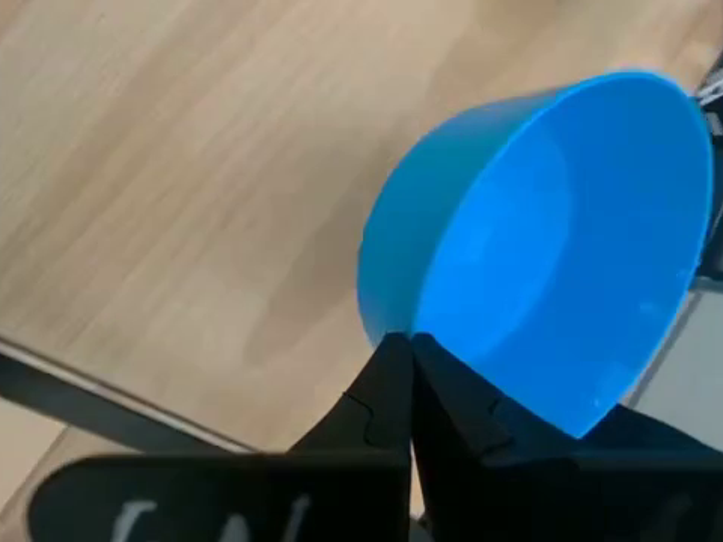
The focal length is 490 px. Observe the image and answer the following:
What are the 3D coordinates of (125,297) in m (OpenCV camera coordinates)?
(-0.081, 0.009, 0.167)

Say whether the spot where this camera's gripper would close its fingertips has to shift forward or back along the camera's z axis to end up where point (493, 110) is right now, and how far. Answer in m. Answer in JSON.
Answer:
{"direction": "forward", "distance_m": 0.020}

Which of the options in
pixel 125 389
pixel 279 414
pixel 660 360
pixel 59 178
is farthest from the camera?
pixel 660 360

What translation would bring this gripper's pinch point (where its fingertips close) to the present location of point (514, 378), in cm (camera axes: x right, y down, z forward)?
(4.7, 2.1, 7.4)

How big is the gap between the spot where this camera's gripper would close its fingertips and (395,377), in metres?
0.028

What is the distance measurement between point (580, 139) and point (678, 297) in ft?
0.211

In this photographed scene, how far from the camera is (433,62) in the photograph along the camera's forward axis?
0.675 ft

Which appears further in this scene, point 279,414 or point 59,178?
point 279,414

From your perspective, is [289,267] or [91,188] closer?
[91,188]

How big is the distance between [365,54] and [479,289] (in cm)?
10.1

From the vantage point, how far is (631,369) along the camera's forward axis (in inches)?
6.69

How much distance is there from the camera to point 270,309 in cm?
19.2

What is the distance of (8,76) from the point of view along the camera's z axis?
0.455 feet

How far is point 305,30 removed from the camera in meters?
0.177

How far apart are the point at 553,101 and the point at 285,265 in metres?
0.115

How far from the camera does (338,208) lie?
196 mm

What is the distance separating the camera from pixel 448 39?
20.7cm

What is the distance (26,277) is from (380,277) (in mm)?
112

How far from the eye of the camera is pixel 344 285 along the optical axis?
0.670ft

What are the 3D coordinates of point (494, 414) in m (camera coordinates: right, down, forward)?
(0.019, 0.020, 0.068)

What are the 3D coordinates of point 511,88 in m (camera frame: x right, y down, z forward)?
(0.071, -0.086, 0.228)

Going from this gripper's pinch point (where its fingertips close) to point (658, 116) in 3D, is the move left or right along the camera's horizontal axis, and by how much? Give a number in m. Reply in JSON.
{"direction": "right", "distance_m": 0.076}

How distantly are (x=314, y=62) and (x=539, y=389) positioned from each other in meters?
0.147

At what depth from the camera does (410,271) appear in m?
0.113

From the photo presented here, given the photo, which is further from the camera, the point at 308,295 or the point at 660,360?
the point at 660,360

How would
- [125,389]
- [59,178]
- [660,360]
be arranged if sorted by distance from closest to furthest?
[59,178]
[125,389]
[660,360]

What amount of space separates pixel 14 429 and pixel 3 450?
14 millimetres
